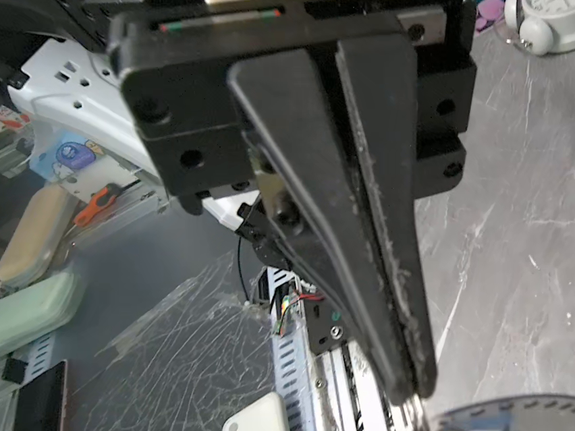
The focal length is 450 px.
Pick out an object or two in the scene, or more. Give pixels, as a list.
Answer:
- keyring (538, 417)

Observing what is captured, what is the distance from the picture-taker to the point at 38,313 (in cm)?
76.3

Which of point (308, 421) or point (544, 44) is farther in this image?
point (544, 44)

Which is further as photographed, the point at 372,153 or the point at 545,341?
the point at 545,341

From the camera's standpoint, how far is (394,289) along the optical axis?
0.316 feet

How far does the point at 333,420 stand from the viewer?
45.6 cm

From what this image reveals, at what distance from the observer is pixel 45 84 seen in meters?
0.417

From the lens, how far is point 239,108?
0.382 ft

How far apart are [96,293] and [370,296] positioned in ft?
2.432

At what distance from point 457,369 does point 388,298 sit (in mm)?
364

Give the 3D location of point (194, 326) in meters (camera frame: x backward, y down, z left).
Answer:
(-0.631, 0.128, 0.102)

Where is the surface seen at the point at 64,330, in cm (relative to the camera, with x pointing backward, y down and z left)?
(-77.1, 14.8, 28.9)

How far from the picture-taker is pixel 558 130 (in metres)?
0.467

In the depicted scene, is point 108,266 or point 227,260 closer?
point 227,260

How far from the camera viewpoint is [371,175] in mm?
104

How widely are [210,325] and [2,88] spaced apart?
31.5cm

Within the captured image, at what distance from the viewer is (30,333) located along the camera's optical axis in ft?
2.549
